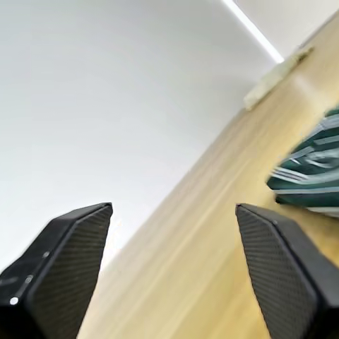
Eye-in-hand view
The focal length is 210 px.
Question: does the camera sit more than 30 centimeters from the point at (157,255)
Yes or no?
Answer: yes

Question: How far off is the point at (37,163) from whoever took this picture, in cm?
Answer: 58.8 centimeters.

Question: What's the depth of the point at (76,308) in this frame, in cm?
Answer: Depth: 6.6 centimeters.

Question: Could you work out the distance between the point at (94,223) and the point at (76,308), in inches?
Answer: My estimate is 1.1 inches.

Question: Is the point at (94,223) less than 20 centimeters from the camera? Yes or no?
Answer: yes

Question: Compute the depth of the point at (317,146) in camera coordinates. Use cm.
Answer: Roughly 20.8 centimeters.

